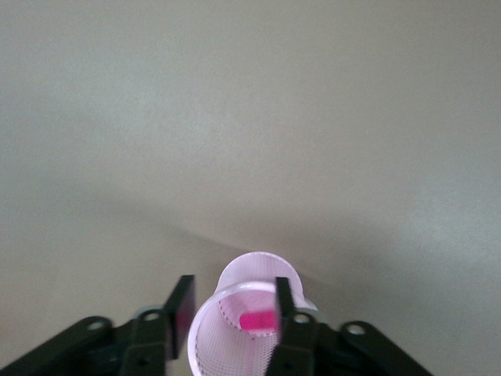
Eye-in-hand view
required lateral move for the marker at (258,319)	right
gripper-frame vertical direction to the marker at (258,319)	down
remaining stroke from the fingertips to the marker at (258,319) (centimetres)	10
